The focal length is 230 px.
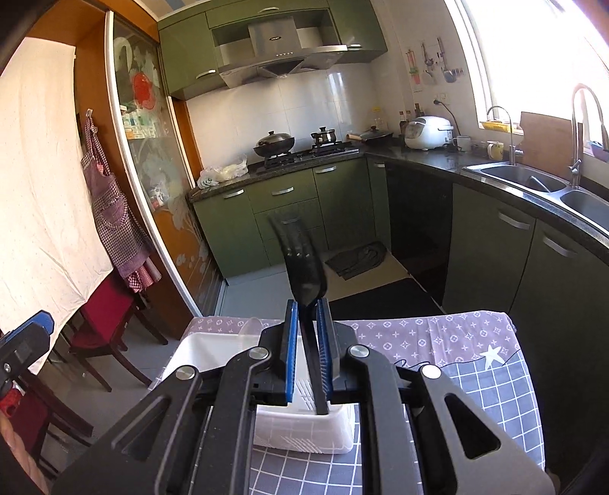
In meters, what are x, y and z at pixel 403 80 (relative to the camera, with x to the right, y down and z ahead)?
(0.780, -1.322, 1.336)

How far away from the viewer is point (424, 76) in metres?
1.134

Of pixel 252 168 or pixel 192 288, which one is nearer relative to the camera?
pixel 192 288

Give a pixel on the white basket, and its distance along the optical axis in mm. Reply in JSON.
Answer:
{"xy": [305, 430], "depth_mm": 123}

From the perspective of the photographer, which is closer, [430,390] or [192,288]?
[430,390]

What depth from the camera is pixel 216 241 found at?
165.0 centimetres

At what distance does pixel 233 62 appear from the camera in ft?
4.739

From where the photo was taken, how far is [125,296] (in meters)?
1.097

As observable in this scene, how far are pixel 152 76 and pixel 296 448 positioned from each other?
6.297ft

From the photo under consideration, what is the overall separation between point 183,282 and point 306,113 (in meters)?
1.640

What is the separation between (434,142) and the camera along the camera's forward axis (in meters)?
1.110

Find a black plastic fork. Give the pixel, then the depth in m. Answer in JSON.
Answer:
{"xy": [305, 259], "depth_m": 0.120}

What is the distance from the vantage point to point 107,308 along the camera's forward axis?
0.911 meters

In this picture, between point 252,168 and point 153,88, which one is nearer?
point 153,88

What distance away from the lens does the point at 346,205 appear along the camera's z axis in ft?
5.439

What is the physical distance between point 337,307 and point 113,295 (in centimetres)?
133.6

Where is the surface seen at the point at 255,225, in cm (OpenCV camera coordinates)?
(-33.6, -18.2, 163.5)

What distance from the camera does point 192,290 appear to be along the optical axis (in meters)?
1.256

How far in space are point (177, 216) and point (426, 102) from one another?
1.862m
